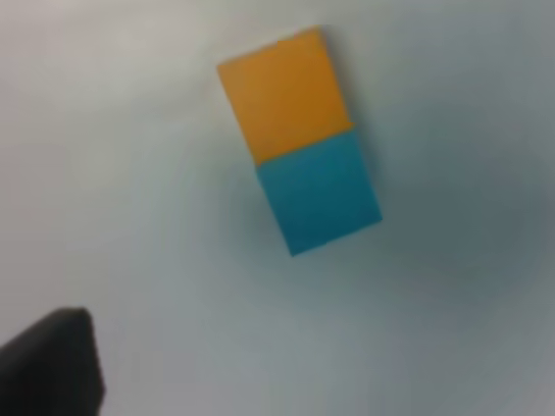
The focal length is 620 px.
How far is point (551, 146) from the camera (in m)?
0.283
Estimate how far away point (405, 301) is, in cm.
29.3
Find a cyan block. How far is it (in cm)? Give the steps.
Location: (293, 180)
Edge pixels: (273, 211), (367, 175)
Size in the image = sqrt((367 - 273)^2 + (211 - 175)^2) = 101 px
Actual size ≈ 4.1 cm
Depth = focal length * actual size / size in the image = 620 * 4.1 / 101 = 25.2 cm
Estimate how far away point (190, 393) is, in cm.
28.8
